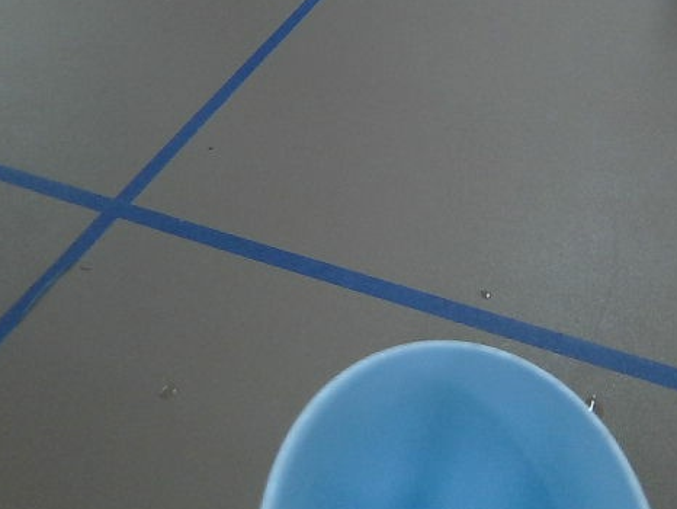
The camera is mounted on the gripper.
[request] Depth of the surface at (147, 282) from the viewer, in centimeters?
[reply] 32 cm
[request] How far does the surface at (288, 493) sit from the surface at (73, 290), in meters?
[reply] 0.20 m
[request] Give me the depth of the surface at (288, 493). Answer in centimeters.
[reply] 16 cm
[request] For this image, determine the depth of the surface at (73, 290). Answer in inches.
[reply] 12 in
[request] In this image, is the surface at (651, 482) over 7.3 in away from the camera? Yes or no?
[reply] yes
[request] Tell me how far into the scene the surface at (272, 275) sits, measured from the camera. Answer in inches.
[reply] 12 in
